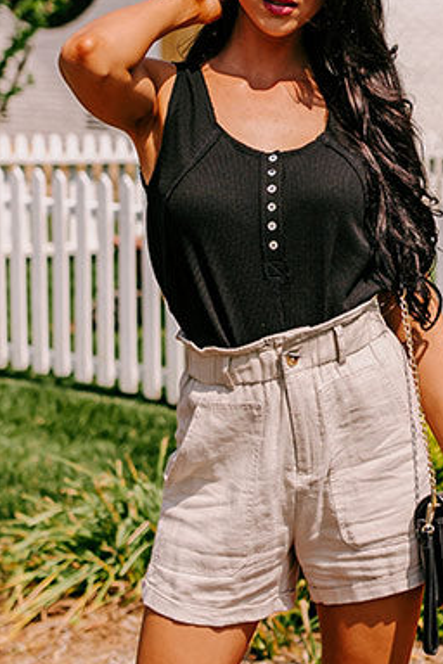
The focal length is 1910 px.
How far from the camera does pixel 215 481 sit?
3089 millimetres

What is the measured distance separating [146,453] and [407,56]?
1112cm

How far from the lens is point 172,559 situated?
3.11m

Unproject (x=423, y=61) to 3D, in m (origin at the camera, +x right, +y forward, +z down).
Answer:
(1.98, 18.95, -2.66)

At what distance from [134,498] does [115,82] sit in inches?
155

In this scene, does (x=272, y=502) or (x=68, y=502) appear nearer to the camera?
(x=272, y=502)

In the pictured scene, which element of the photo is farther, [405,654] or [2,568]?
[2,568]

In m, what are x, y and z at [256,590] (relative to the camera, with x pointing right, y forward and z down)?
(0.06, 3.11, 0.42)

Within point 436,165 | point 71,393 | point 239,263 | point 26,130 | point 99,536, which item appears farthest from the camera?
point 26,130

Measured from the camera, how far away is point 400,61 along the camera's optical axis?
17.8m

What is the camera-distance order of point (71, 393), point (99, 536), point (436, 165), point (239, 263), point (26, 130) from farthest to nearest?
1. point (26, 130)
2. point (436, 165)
3. point (71, 393)
4. point (99, 536)
5. point (239, 263)

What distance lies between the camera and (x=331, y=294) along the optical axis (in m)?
3.06

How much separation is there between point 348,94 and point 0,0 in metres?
11.9

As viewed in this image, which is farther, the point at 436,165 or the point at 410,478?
the point at 436,165

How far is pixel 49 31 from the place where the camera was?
21145 millimetres

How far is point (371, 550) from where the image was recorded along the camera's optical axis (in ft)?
10.1

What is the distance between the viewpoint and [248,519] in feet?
10.1

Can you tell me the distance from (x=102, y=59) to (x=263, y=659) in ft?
10.8

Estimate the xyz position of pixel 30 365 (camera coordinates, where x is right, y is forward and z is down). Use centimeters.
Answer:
(-113, 1134, 20)

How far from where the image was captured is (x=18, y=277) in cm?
1097

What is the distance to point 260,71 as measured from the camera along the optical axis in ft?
10.2

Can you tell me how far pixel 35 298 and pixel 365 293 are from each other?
7.98 meters

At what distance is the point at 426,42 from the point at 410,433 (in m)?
16.2
